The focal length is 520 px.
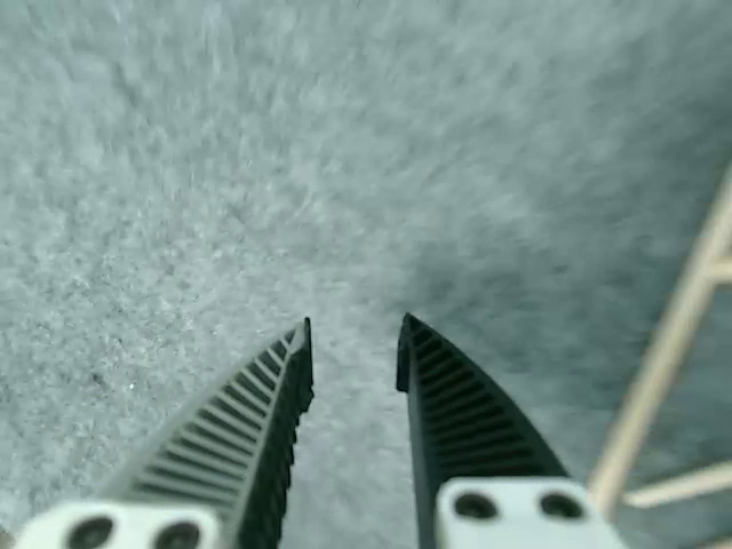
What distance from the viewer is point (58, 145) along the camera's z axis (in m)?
0.186

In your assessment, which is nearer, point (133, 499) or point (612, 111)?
point (133, 499)

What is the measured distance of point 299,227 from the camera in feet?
0.567

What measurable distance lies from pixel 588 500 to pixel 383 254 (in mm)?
105

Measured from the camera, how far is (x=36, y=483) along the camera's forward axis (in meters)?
0.199

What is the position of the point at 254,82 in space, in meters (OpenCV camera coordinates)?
(-0.036, -0.063, 0.171)

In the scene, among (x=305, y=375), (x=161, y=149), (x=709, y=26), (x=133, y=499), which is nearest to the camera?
(x=133, y=499)

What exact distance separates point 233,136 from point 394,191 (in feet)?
0.188

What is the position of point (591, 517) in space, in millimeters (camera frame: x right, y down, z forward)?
(31, 33, 71)

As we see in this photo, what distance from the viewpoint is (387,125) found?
6.49 inches

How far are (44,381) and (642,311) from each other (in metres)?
0.209

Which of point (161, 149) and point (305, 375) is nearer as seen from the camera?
point (305, 375)

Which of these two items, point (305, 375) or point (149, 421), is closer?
point (305, 375)

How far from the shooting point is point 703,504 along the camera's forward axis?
15.8cm

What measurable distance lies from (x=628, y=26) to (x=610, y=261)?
0.224 feet

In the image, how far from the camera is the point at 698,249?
0.151m

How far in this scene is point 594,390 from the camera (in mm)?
161

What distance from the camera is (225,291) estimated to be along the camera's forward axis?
17.9 centimetres

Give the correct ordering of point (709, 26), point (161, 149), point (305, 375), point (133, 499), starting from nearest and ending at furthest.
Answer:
point (133, 499), point (305, 375), point (709, 26), point (161, 149)

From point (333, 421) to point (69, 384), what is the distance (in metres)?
0.101

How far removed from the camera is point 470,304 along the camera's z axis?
6.50 inches

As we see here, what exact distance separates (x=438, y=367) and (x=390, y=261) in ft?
0.219

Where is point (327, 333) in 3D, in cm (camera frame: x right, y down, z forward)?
(-1.2, 2.0, 17.4)
